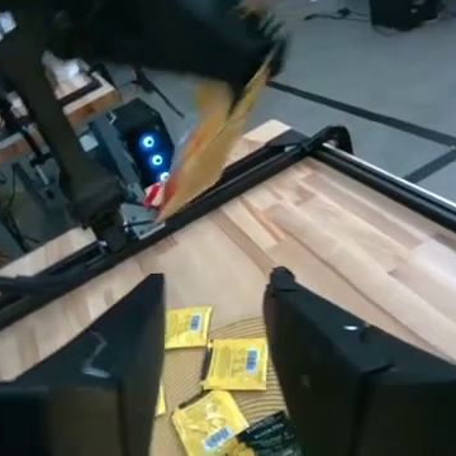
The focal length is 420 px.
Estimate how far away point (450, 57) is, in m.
2.56
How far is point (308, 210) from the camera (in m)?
0.61
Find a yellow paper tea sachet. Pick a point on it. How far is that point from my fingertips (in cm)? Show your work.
Where the fingertips would meet: pixel (222, 295), depth ≈ 10.9 cm
Yellow paper tea sachet: pixel (237, 355), depth ≈ 46.1 cm
Ahead = object depth − fingertip depth = 46.1 − 10.9 = 35.2 cm
Right of the fingertips ≈ 5.1 cm
Down from the fingertips ≈ 12.7 cm
Straight-line distance = √(ahead² + right² + down²) = √(35.2² + 5.1² + 12.7²) = 37.8 cm
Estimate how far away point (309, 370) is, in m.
0.08
